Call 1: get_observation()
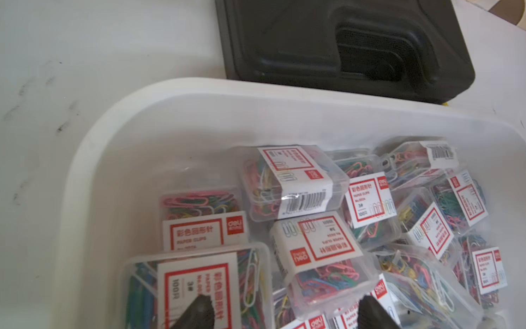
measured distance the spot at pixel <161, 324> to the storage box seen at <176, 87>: 99 millimetres
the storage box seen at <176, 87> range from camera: 117 millimetres
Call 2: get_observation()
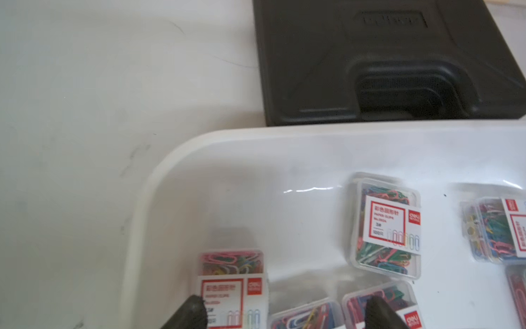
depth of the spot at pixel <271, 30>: 198 millimetres
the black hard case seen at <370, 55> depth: 186 millimetres
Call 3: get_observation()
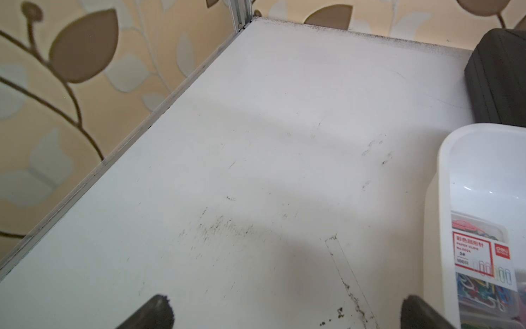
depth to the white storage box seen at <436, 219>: 155 millimetres
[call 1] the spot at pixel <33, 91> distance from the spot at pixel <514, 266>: 415 millimetres
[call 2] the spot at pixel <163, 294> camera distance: 147 millimetres
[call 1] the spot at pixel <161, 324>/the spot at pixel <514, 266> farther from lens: The spot at pixel <514, 266>
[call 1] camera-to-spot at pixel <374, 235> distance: 176 millimetres
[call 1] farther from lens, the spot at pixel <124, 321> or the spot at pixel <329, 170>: The spot at pixel <329, 170>
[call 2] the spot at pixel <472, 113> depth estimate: 174 millimetres
